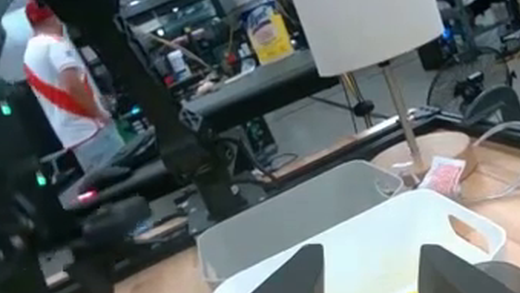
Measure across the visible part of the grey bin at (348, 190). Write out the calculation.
Physical size ≈ 20.4 cm
Edge pixels: (200, 263), (383, 172)
Apparent size = √((383 − 200)² + (263 − 172)²) = 204 px
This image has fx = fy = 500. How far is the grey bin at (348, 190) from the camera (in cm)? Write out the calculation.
Distance = focal length × physical size ÷ apparent size = 500 × 20.4 ÷ 204 = 50.0 cm
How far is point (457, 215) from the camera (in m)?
0.357
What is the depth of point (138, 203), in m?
0.406
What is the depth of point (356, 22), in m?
0.546
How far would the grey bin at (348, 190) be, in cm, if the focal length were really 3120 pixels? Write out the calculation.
Distance = focal length × physical size ÷ apparent size = 3120 × 20.4 ÷ 204 = 312.0 cm
